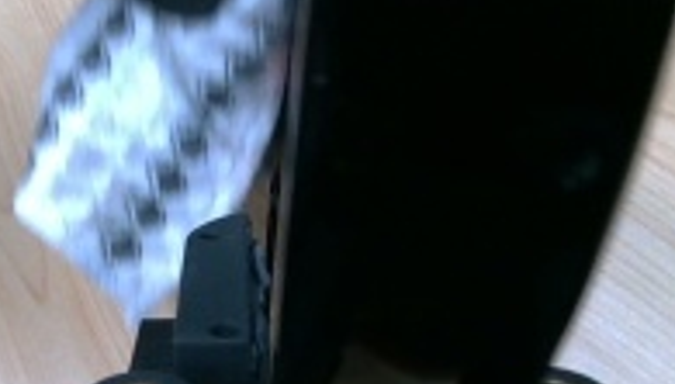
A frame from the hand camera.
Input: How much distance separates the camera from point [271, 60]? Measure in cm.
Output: approx. 18.0cm
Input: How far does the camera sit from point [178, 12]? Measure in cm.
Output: approx. 17.4cm
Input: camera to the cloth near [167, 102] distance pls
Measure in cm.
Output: approx. 17.5cm
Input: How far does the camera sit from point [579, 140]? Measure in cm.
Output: approx. 4.9cm
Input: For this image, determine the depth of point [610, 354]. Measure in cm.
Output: approx. 22.8cm
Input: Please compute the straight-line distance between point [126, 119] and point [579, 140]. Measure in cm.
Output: approx. 13.9cm
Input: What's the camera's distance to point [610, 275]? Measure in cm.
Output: approx. 24.7cm
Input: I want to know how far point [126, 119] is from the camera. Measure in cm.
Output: approx. 17.2cm
